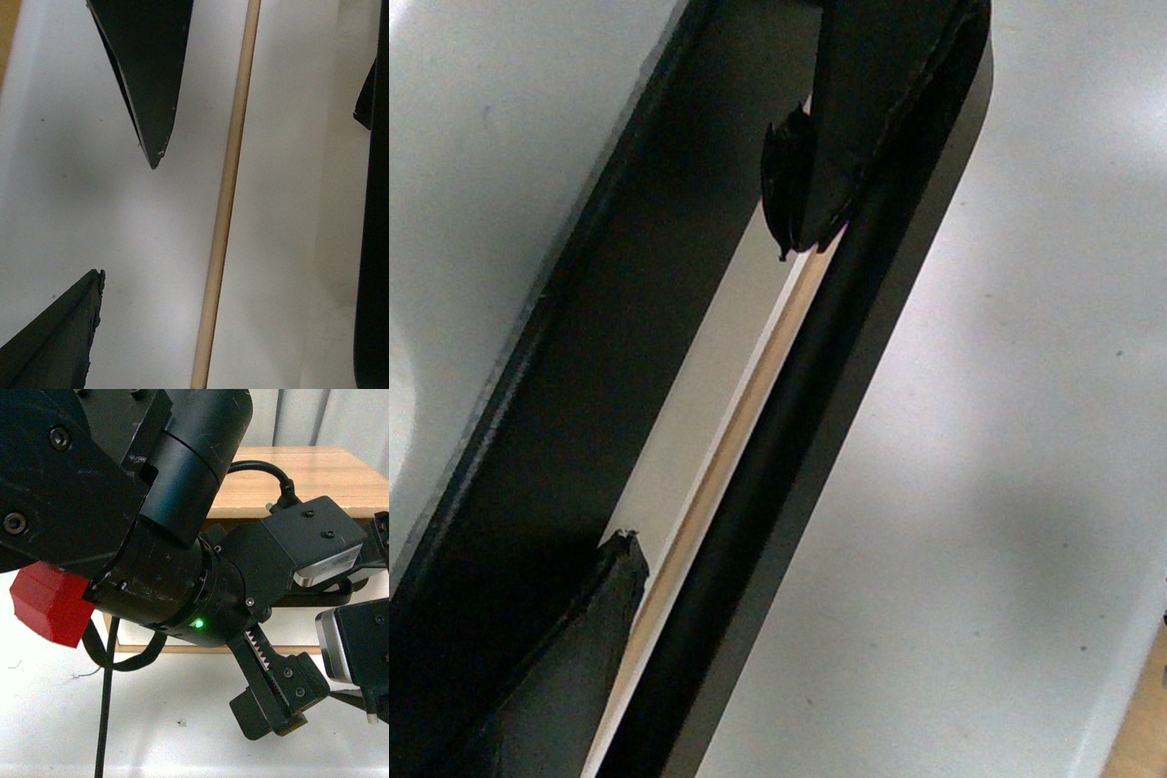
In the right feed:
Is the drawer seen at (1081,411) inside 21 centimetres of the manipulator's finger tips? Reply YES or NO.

YES

